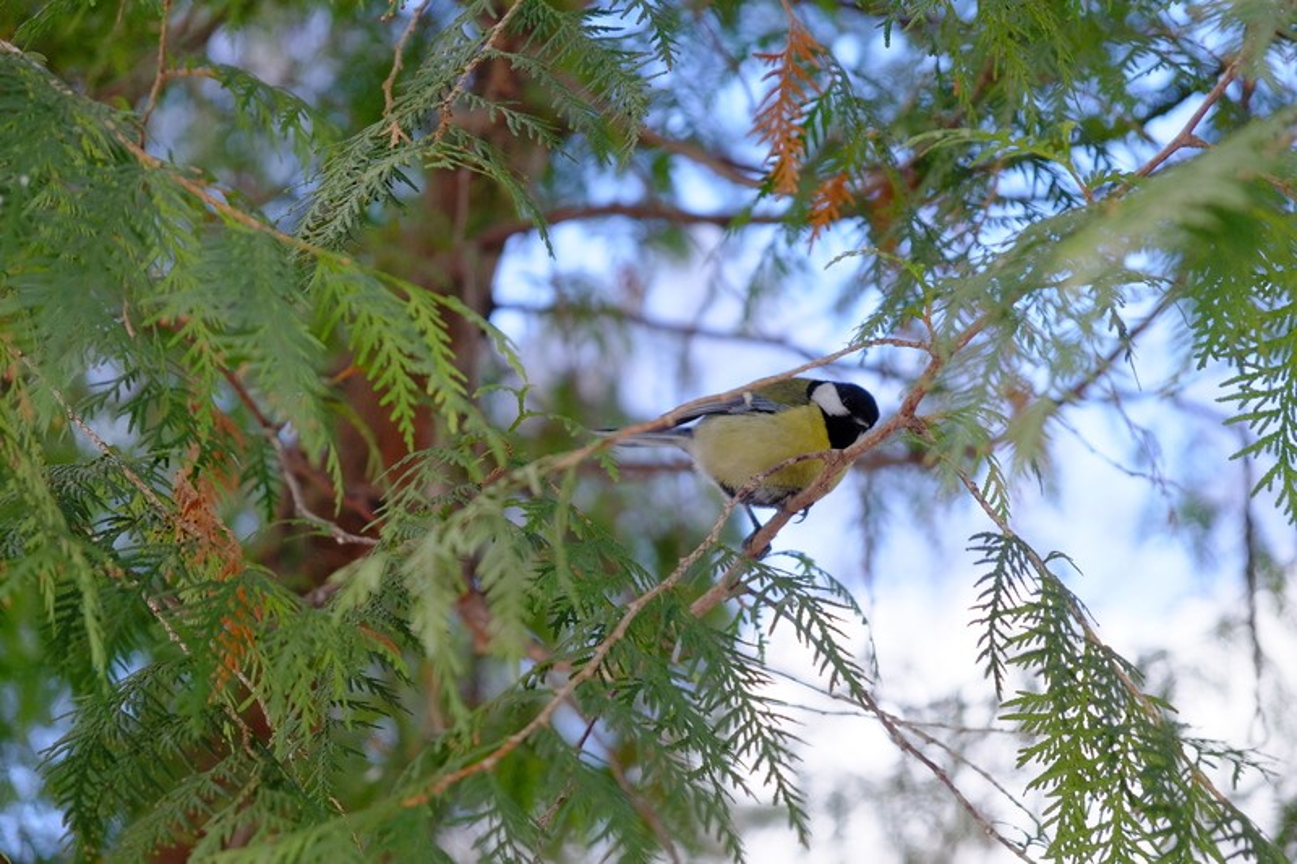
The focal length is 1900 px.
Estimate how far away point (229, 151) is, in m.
0.894
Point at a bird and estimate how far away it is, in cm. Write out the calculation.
Position in the image: (766, 436)
Endpoints: (600, 433), (876, 417)
Span in pixels = √((876 − 600)² + (433 − 417)²) = 276 px
Real span ≈ 12.3 cm
Depth = focal length × real span / span in pixels = 1900 × 12.3 / 276 = 84.7 cm
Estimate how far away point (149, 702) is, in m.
0.576
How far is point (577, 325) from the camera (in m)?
0.957
